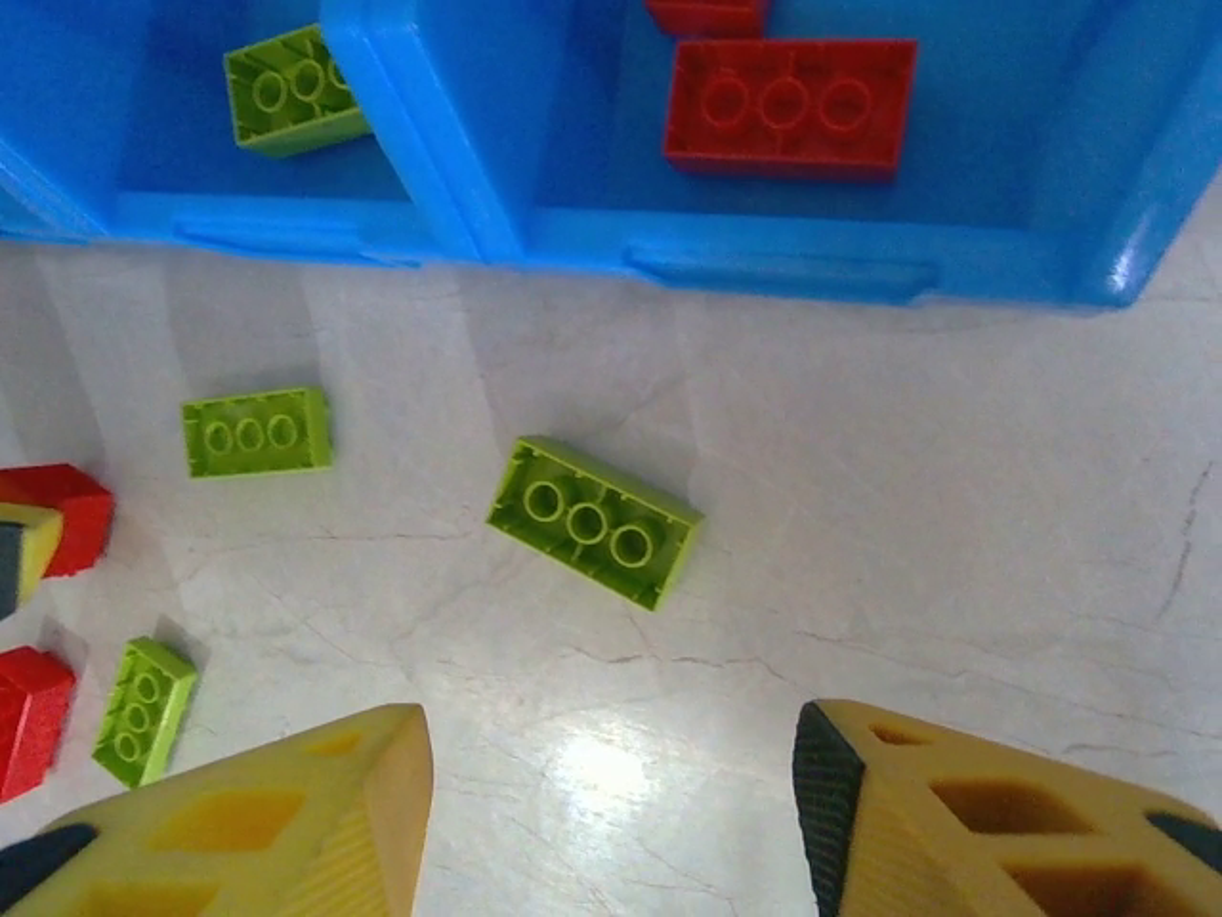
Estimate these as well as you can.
Input: A scan reads the image's pixels row by row starting from the bottom. Which does it reach first, the lime green six-stud brick near (594, 522) or the red six-stud brick near (787, 106)?
Output: The lime green six-stud brick.
Input: Which direction, right or left, would the lime green six-stud brick near (594, 522) need to go to end up on the other side of the red six-stud brick near (787, 106) as seen by the camera?
Output: Right.
